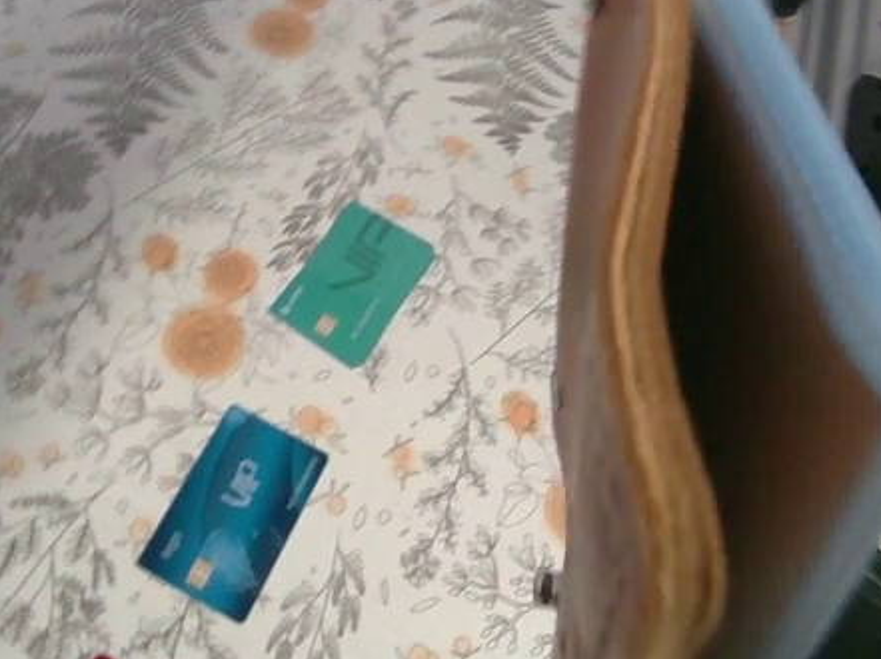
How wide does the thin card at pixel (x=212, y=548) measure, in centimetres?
5.3 centimetres
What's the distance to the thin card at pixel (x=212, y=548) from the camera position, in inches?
15.1 inches
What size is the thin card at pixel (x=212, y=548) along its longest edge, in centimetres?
8.4 centimetres
